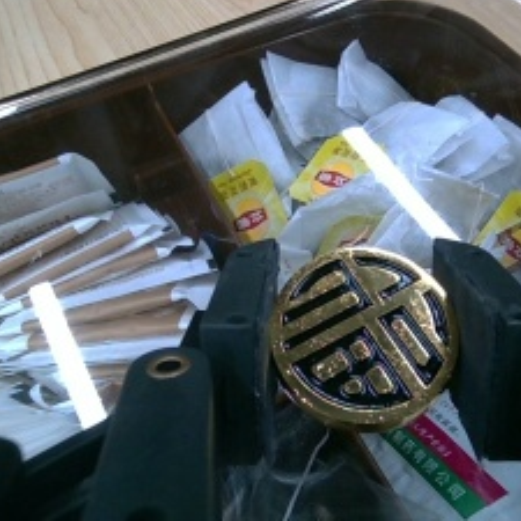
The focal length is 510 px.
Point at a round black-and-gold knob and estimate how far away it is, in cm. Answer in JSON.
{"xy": [364, 339], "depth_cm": 8.7}
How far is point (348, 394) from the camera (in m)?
0.082
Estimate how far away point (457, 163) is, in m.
0.180
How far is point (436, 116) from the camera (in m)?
0.184
